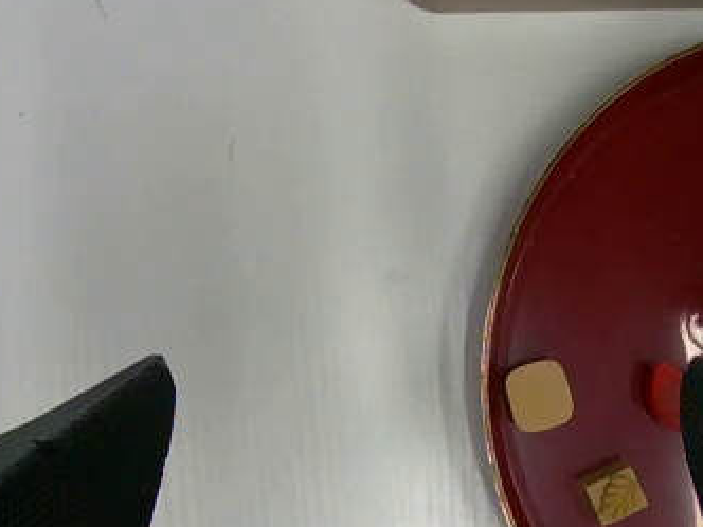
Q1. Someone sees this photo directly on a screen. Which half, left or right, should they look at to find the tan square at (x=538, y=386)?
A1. right

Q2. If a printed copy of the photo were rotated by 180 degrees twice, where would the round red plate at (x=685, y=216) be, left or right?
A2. right

